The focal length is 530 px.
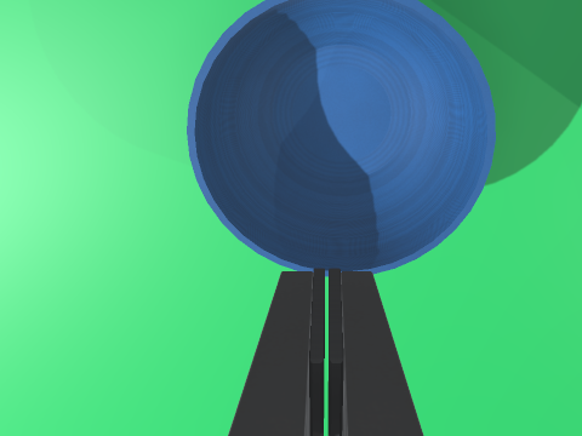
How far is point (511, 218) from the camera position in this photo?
0.256 metres

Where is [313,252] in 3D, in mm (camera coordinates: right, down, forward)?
(10, 15, 232)

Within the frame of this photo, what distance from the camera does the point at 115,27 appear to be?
236 mm

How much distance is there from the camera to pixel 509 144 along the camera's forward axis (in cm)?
24.0

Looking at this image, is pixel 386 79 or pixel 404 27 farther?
pixel 386 79

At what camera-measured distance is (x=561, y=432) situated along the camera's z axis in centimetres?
31.8

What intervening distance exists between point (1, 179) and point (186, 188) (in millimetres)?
94

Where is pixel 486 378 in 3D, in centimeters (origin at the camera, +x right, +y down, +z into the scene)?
(11.6, 9.5, 30.4)

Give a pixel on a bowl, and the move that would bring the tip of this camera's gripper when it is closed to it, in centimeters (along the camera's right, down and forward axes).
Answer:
[341, 132], offset (1.6, -5.7, 13.0)

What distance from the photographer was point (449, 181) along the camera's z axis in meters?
0.219

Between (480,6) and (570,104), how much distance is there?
6.1 centimetres

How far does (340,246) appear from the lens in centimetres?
23.5

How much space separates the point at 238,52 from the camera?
0.204 metres

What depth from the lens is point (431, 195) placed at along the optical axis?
227 millimetres

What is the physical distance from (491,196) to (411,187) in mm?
47

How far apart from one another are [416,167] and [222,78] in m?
0.094
